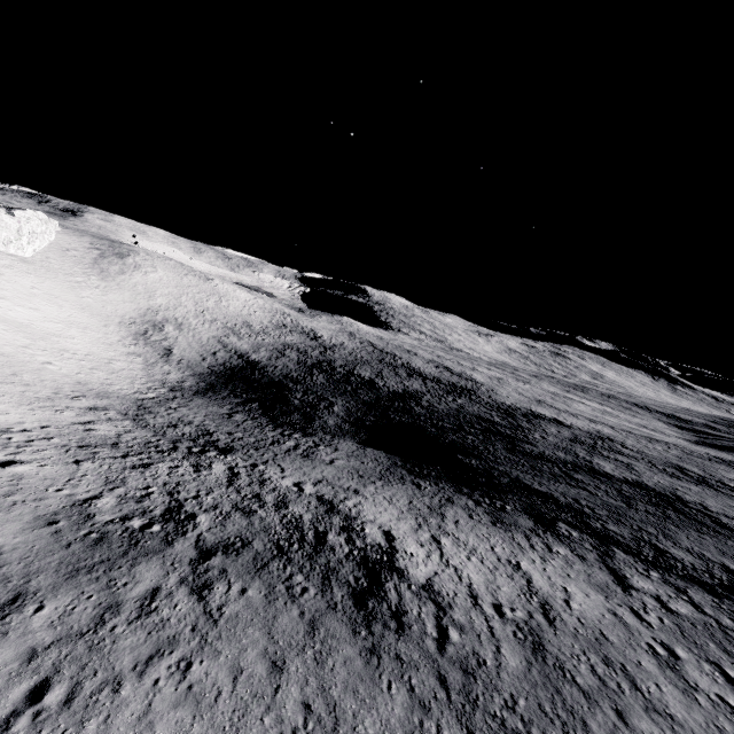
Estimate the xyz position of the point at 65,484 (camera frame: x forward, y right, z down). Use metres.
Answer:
(17.72, -14.53, 5.68)

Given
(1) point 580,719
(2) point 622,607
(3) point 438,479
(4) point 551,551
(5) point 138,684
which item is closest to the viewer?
(5) point 138,684

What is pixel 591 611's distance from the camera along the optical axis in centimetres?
1590

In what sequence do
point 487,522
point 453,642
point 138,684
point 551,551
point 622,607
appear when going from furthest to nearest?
1. point 487,522
2. point 551,551
3. point 622,607
4. point 453,642
5. point 138,684

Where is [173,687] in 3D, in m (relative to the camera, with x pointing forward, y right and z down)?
(8.78, -4.62, 7.67)

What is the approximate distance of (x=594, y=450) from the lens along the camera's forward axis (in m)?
49.7

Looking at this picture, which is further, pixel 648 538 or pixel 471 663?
pixel 648 538

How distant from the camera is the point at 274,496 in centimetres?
2252

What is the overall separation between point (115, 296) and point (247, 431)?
53980 millimetres

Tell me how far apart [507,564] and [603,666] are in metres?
6.22

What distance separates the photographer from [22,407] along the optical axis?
92.6ft

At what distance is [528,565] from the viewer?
1906 cm

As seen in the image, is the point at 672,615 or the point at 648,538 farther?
the point at 648,538

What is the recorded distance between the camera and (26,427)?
24562 millimetres

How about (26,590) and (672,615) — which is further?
(672,615)

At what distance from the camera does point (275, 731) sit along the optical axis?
27.2 ft

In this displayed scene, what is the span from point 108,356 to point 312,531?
51.3 meters

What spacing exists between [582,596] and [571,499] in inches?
622

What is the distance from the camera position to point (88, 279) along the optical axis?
71.9 metres

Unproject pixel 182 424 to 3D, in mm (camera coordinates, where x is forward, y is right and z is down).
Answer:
(37125, -18621, 5859)

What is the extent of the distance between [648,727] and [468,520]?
13.7 metres

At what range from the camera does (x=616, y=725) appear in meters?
10.4

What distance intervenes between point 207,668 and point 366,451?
30123 millimetres
